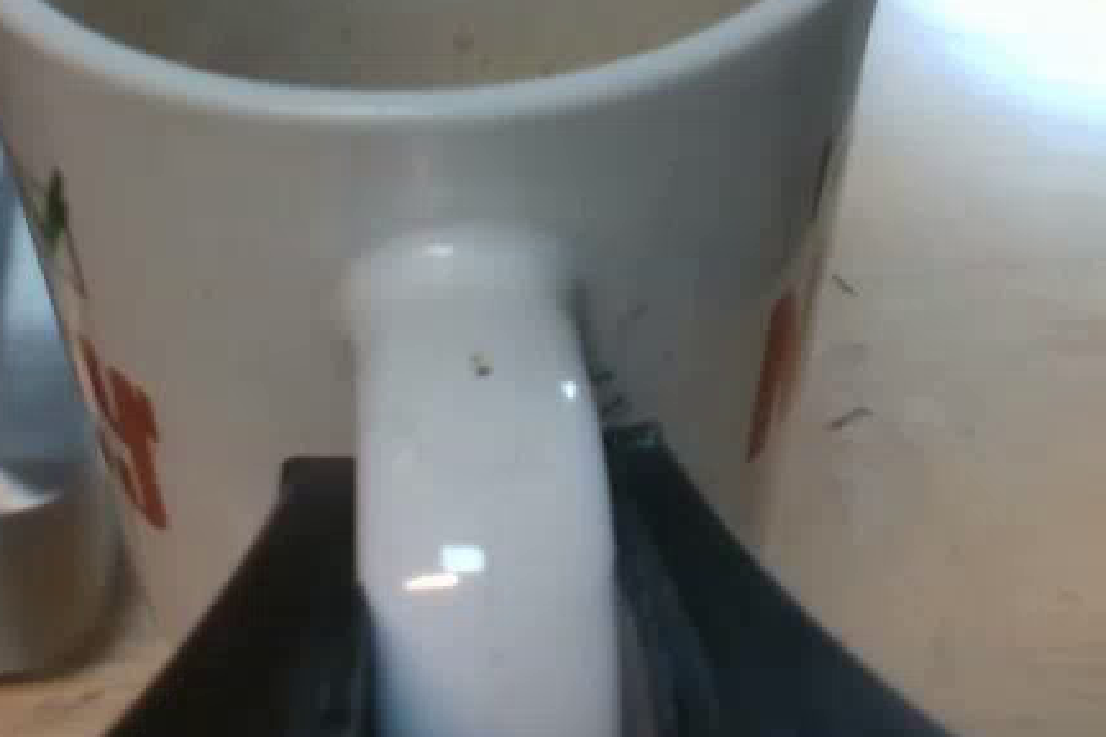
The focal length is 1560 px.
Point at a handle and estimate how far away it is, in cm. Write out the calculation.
Position in the image: (472, 433)
Endpoints: (356, 519), (610, 506)
Span in pixels = sqrt((610 - 356)^2 + (519 - 506)^2) = 254 px
Actual span ≈ 1.5 cm
Distance = focal length * actual span / span in pixels = 1560 * 1.5 / 254 = 9.2 cm
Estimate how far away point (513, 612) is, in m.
0.090
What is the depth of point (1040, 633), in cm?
30.7
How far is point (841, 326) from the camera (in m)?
0.355
